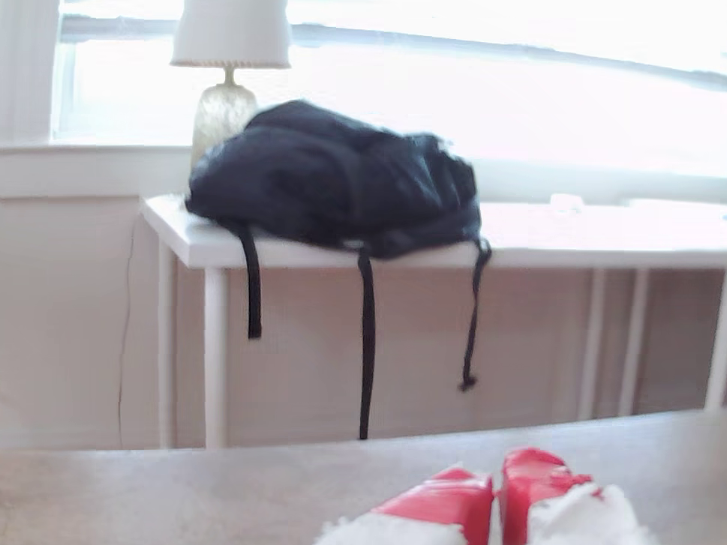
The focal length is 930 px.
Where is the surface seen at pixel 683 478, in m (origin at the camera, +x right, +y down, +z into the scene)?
(0.200, 0.130, 0.543)

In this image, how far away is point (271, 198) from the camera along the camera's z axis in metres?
1.30

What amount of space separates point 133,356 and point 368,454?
4.404 feet

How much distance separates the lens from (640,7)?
2.04m

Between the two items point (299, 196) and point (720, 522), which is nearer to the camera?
point (720, 522)

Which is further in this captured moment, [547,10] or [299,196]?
[547,10]

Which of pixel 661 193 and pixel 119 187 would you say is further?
pixel 661 193

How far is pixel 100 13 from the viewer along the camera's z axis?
1.65m

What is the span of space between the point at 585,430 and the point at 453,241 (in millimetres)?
786

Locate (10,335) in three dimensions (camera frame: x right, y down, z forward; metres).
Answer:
(-0.706, 0.121, 1.718)

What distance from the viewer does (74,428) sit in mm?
1802

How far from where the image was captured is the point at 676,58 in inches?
83.16

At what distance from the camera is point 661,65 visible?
2.10 metres

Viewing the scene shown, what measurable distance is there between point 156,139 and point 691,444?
1.36 m

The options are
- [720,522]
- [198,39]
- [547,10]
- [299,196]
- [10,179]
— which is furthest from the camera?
[547,10]

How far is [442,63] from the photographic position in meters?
1.94

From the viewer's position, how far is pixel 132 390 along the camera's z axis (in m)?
1.82

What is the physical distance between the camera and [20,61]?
1602mm

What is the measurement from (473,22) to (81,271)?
963mm

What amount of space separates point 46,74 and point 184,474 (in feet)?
4.34

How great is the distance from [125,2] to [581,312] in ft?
4.11

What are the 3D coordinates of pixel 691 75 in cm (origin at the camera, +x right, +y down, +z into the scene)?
(80.1, -49.5, 212.5)

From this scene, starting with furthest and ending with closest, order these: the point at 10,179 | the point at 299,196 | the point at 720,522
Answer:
1. the point at 10,179
2. the point at 299,196
3. the point at 720,522
